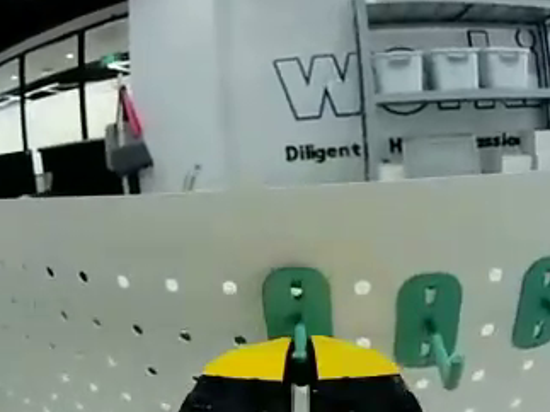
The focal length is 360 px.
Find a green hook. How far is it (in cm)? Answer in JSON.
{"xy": [297, 305], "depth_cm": 12.7}
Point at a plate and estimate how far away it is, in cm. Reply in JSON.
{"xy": [91, 295], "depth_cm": 14.5}
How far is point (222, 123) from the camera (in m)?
2.393
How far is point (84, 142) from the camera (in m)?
3.045
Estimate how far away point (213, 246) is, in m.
0.131
